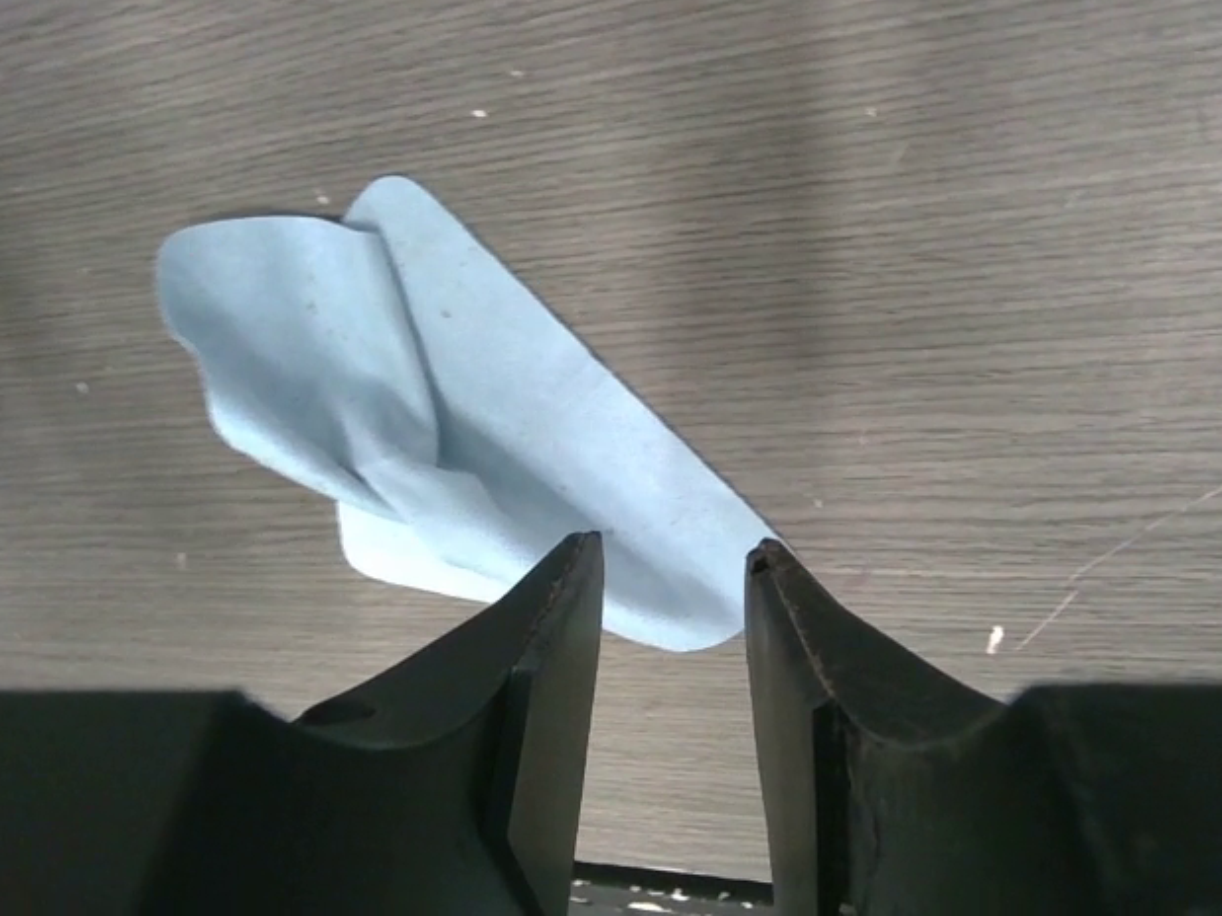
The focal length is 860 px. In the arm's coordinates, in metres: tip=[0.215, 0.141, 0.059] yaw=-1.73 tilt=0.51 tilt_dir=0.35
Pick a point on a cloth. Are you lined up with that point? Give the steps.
Cloth: pixel (429, 443)
Where the gripper would land: (728, 440)
Offset right in the picture ≈ -0.072 m
Offset up in the picture ≈ -0.005 m
Picture right, in the arm's axes = (cos(yaw), sin(yaw)) = (cos(-1.73), sin(-1.73)) = (-0.159, -0.987)
Picture up, in the arm's axes = (-sin(yaw), cos(yaw)) = (0.987, -0.159)
Move = offset right × picture right + offset up × picture up = -0.072 × (-0.159, -0.987) + (-0.005) × (0.987, -0.159) = (0.007, 0.072) m
New position = tip + move = (0.215, 0.141) + (0.007, 0.072) = (0.222, 0.213) m
Length of the move = √(0.007² + 0.072²) = 0.072 m
Lined up (within 0.02 m)? 0.072 ≥ 0.02, so no
